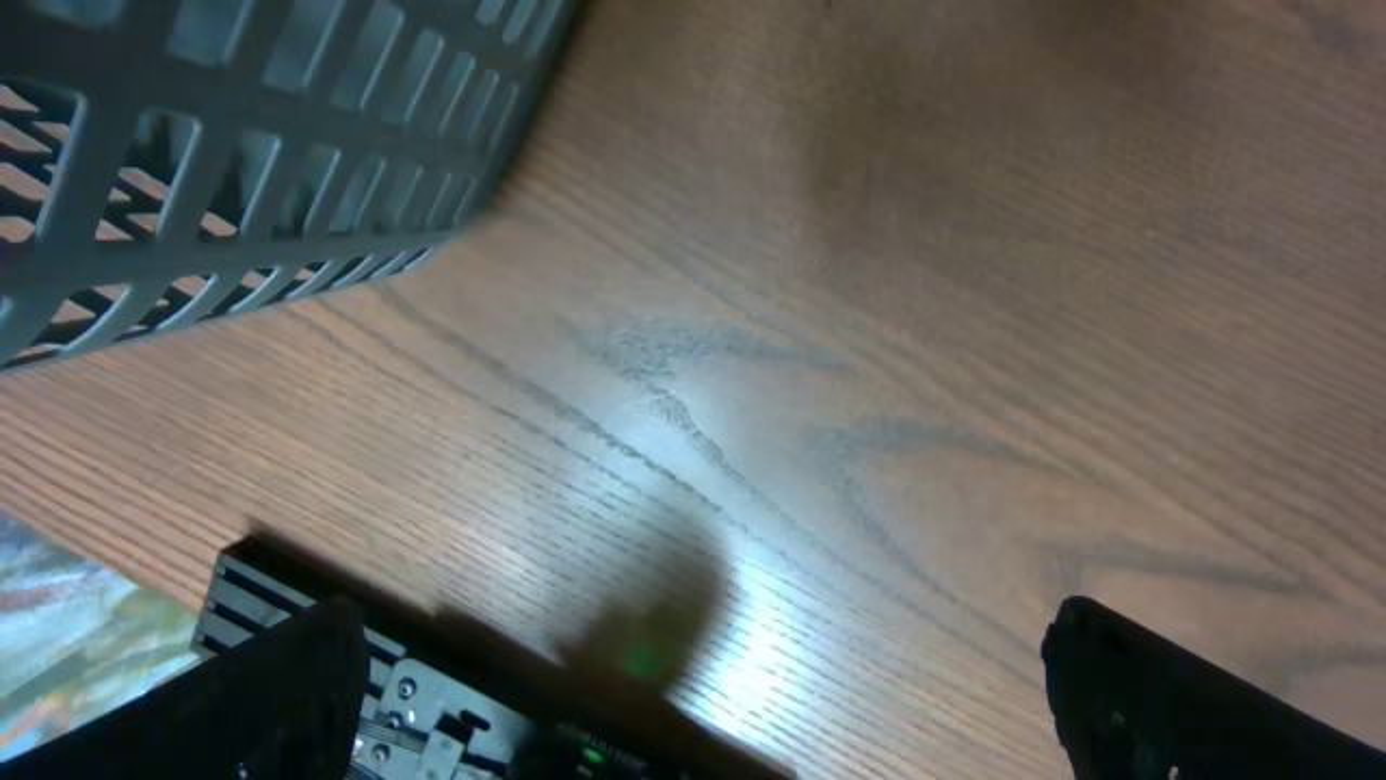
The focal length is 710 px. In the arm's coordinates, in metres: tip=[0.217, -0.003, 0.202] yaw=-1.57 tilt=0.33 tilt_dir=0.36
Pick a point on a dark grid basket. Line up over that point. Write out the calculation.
Dark grid basket: pixel (256, 144)
Where the gripper would land: (752, 394)
Gap right in the image: about -0.105 m
Gap up in the image: about 0.076 m
Image right, in the arm's axes = (cos(yaw), sin(yaw)) = (cos(-1.57), sin(-1.57)) = (0.001, -1.000)
Image up, in the arm's axes = (-sin(yaw), cos(yaw)) = (1.000, 0.001)
Move = gap right * image right + gap up * image up = -0.105 * (0.001, -1.000) + 0.076 * (1.000, 0.001) = (0.076, 0.105) m
Goal = tip + move = (0.217, -0.003) + (0.076, 0.105) = (0.293, 0.102) m
Distance to move = sqrt(0.076^2 + 0.105^2) = 0.130 m
Already lined up (within 0.02 m)? 0.130 >= 0.02, so no
